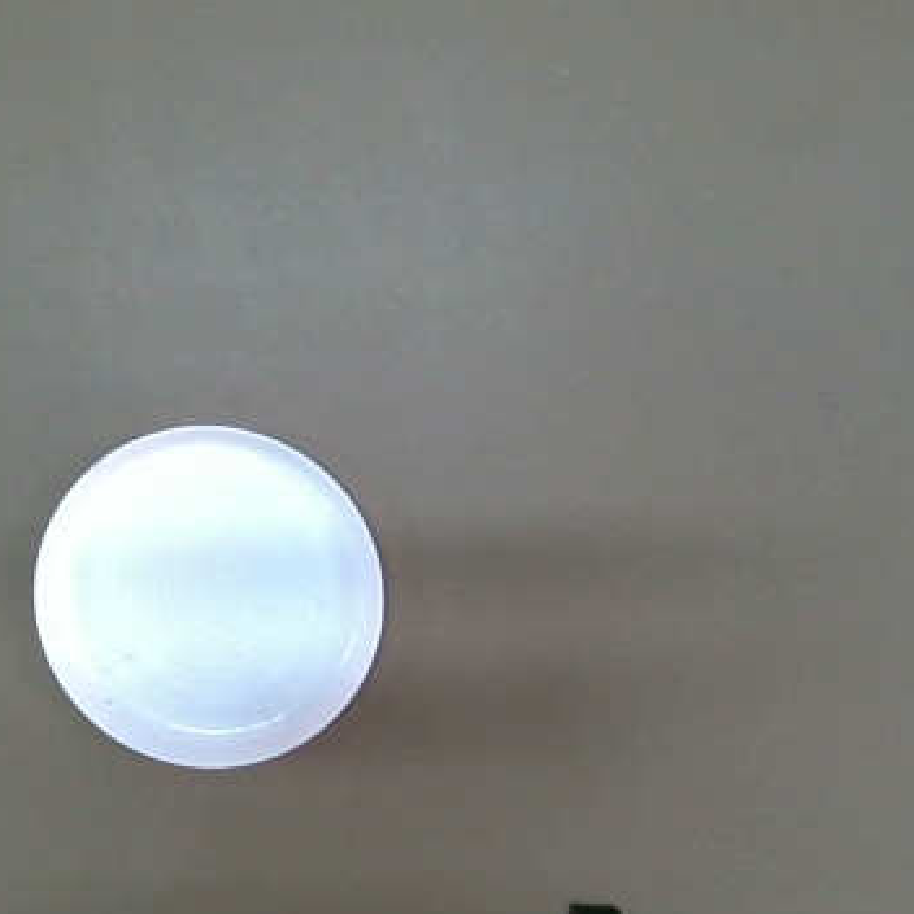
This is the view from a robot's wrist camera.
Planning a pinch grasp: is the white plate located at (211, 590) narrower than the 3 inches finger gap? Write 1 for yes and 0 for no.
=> 0
